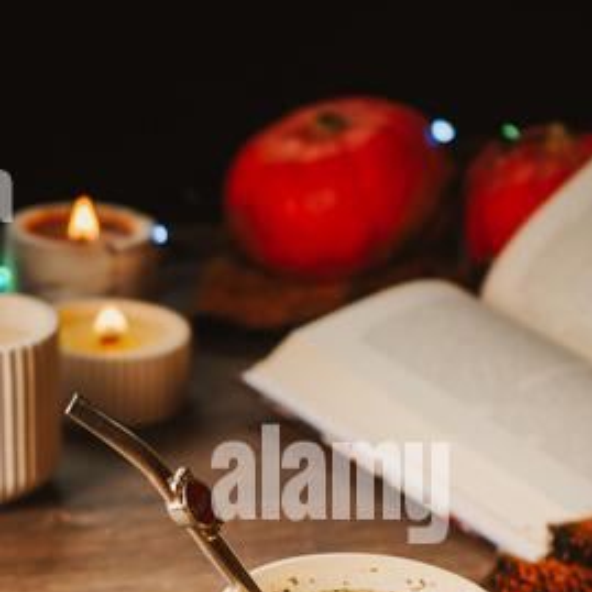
Query: Width across the ribbed candle holder at pixel (x=126, y=357), please. Use cm.
Result: 6.3 cm
Query: hey which is further back, the ribbed candle holder at pixel (x=126, y=357) or the white rim of mate cup at pixel (x=381, y=577)
Result: The ribbed candle holder
Query: So how far away from us is the metal bombilla straw at pixel (x=179, y=500) in this picture, in cm?
Result: 79.3 cm
